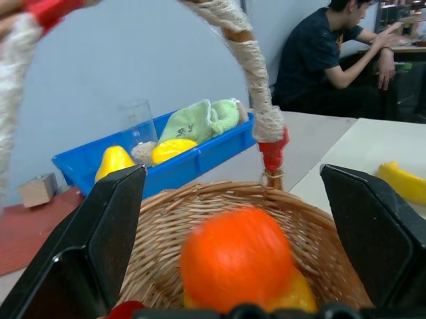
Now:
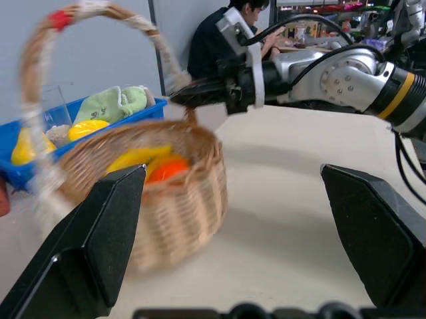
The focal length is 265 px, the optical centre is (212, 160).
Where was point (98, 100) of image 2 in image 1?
[185, 115]
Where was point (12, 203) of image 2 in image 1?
hidden
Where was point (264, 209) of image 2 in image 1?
out of view
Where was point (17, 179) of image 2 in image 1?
hidden
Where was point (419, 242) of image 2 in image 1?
on the gripper
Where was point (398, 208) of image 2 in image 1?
on the gripper
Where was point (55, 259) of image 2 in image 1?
on the gripper
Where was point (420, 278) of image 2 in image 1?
on the gripper
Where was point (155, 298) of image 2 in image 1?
out of view
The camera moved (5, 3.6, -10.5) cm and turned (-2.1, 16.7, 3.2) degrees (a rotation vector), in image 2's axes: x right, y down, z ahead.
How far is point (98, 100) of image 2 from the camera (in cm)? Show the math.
Match in image 1: (185, 115)
Lens distortion: small
Without the rotation = (185, 115) rotated by (2.1, -16.7, -3.2) degrees = (99, 105)
Shift in y = 105 - 100 = 5 px, too small to triangulate
Depth: about 64.7 cm
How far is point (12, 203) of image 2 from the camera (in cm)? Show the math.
Match in image 1: hidden, so can't triangulate
Depth: about 42.7 cm
